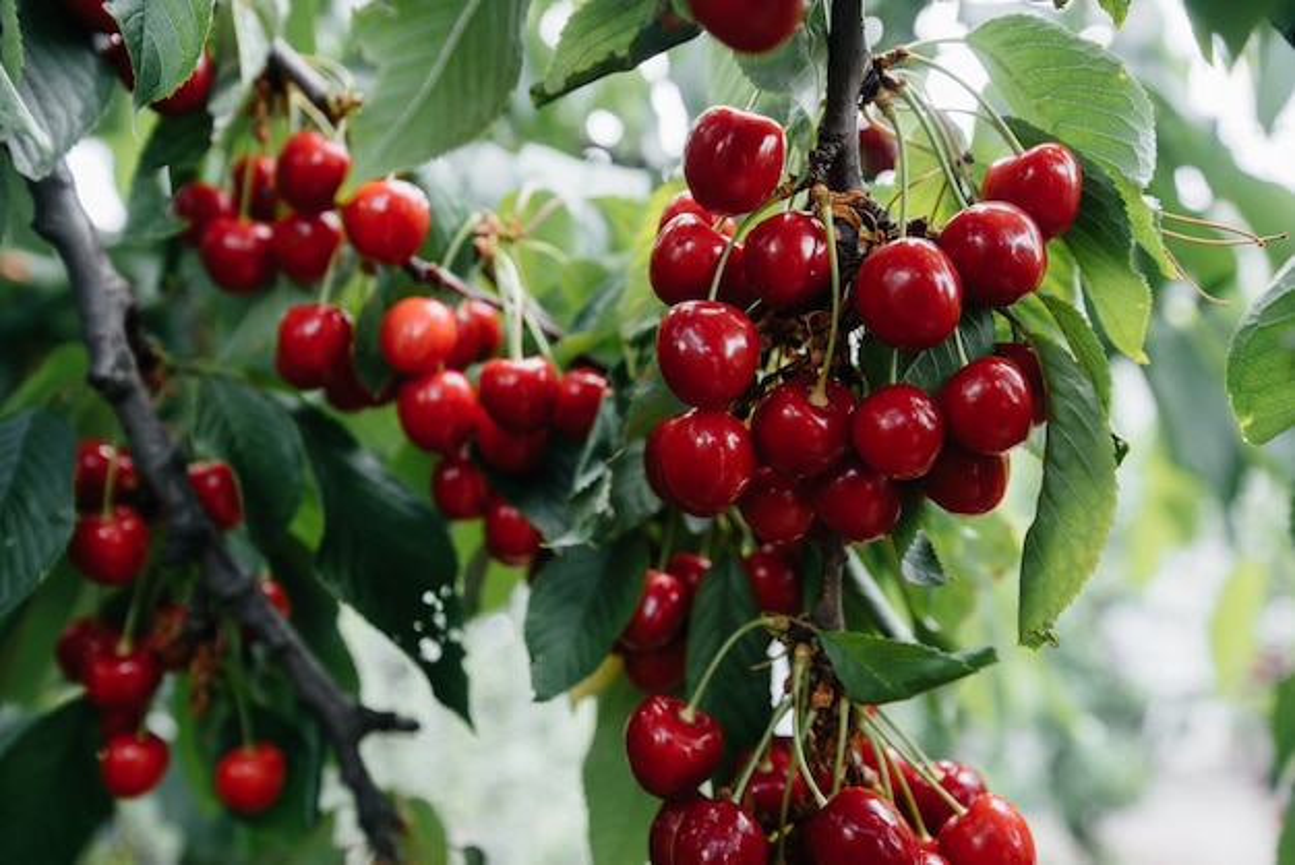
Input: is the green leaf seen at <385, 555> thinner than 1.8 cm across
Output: no
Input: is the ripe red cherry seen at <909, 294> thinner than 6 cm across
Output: yes
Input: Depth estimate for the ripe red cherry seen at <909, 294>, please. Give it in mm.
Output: 378 mm
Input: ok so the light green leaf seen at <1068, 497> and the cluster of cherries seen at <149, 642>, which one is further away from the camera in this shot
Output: the cluster of cherries
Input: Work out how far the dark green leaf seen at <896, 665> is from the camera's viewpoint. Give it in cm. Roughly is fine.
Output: 40 cm
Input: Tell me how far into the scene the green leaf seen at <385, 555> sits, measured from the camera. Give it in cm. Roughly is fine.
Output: 55 cm
